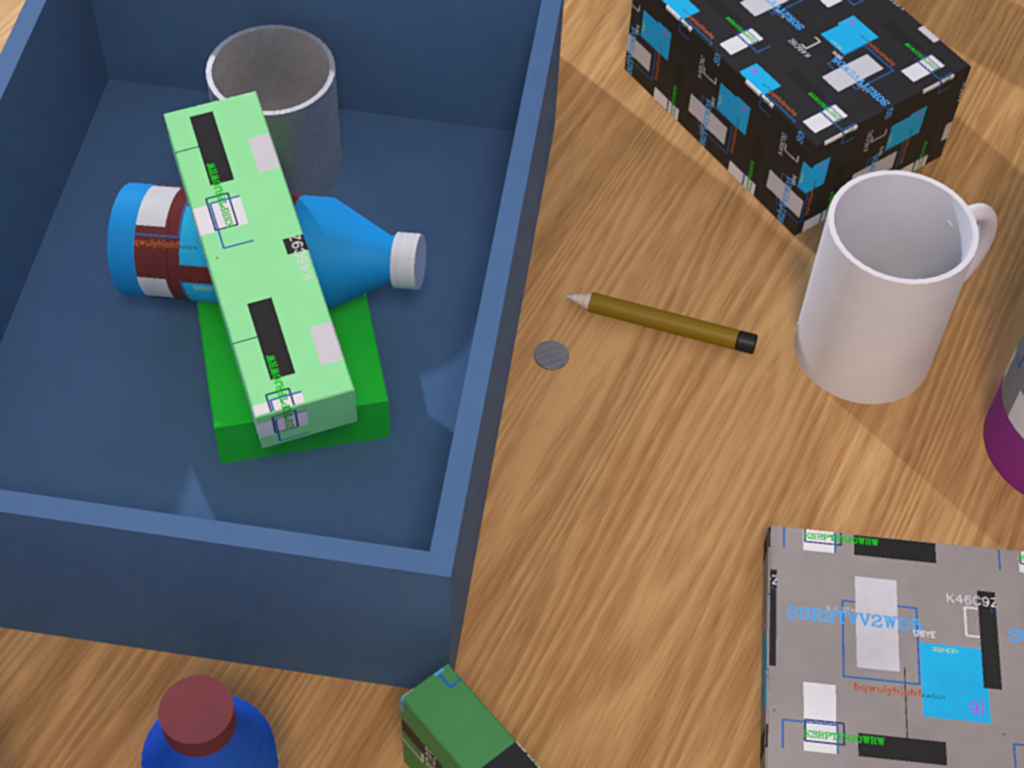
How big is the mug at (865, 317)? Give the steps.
Physical span: about 13.2 cm
Edges: (830, 392), (932, 179)
Apparent span = sqrt((932 - 830)^2 + (392 - 179)^2) = 236 px
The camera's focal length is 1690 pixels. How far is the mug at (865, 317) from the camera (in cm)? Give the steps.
Distance = focal length * physical span / apparent span = 1690 * 13.2 / 236 = 94.5 cm
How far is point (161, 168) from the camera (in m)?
1.04
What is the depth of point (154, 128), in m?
1.06
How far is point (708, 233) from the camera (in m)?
1.03
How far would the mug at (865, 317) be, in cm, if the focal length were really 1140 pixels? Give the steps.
Distance = focal length * physical span / apparent span = 1140 * 13.2 / 236 = 63.8 cm
